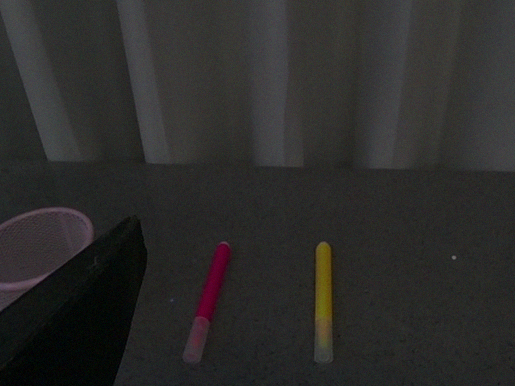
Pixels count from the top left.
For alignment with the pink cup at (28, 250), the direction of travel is left.
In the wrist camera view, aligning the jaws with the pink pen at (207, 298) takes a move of 8.8 cm left and 28.9 cm down.
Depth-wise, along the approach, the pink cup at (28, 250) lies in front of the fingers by 21.7 cm.
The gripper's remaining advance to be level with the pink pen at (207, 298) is 22.6 cm.
